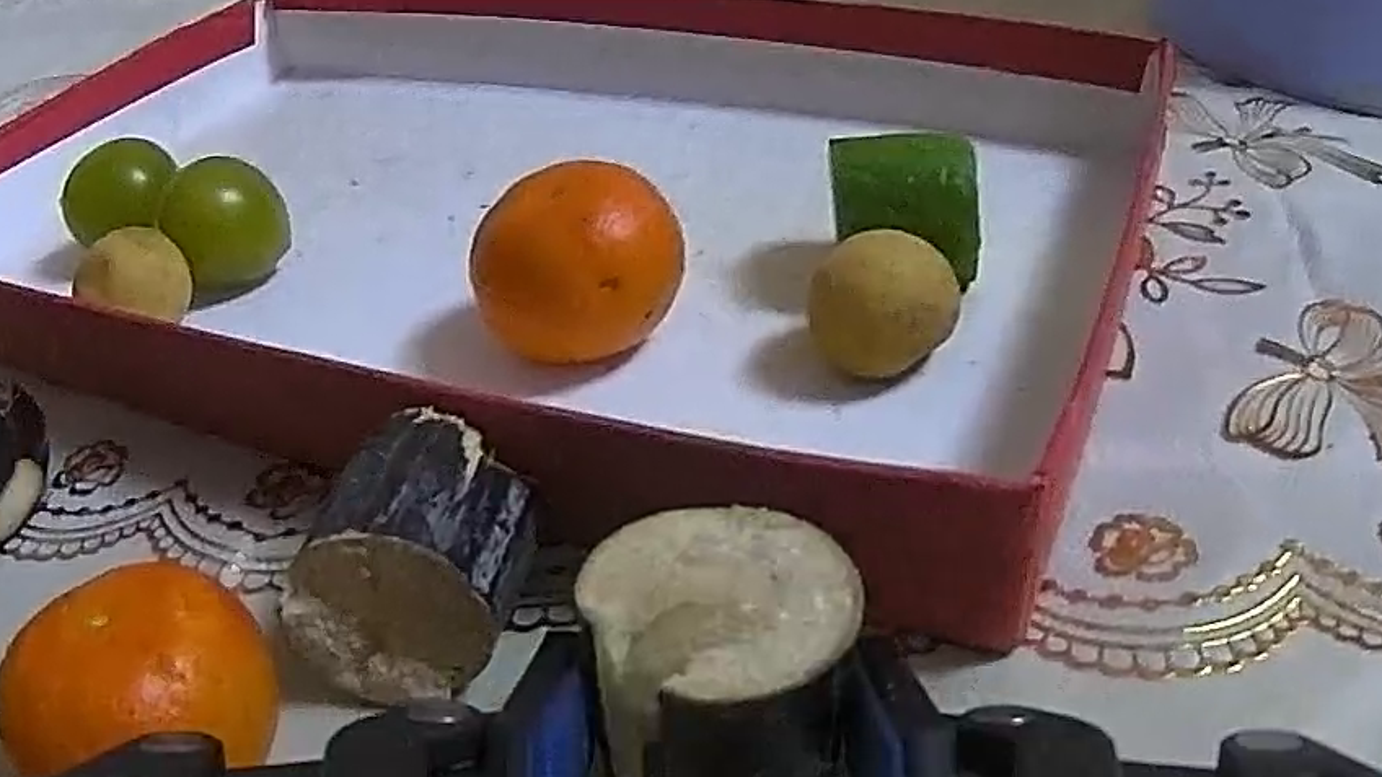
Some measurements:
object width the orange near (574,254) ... 43 mm
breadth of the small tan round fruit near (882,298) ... 29 mm
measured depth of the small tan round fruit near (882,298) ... 226 mm
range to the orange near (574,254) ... 230 mm
